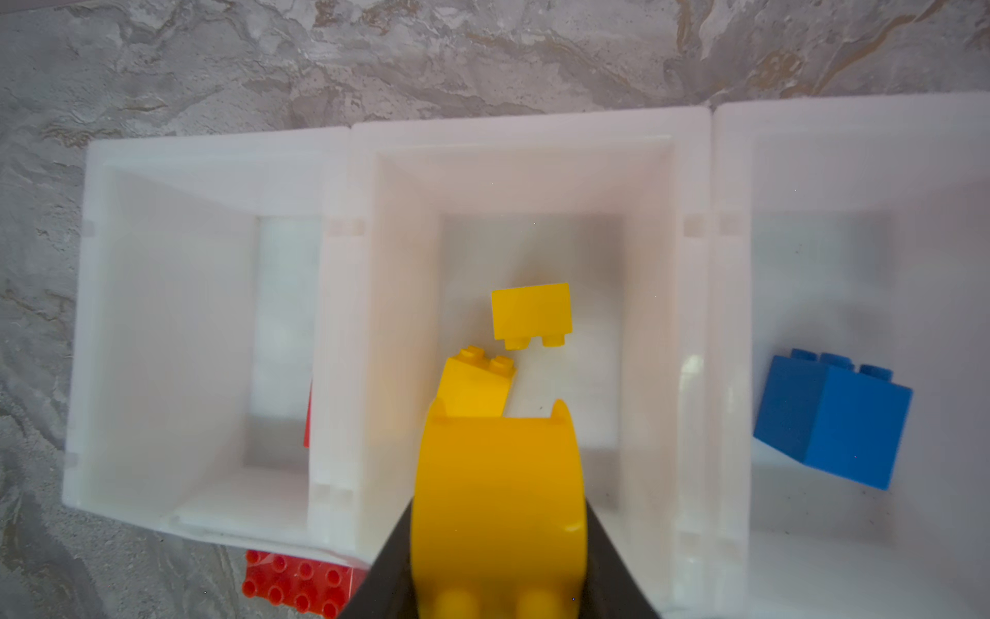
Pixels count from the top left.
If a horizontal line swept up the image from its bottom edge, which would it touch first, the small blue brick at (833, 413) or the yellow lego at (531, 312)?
the small blue brick

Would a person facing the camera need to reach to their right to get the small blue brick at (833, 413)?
no

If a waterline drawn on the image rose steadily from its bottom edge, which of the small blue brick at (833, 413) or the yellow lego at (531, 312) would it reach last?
the yellow lego

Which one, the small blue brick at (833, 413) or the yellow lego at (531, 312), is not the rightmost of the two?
the yellow lego

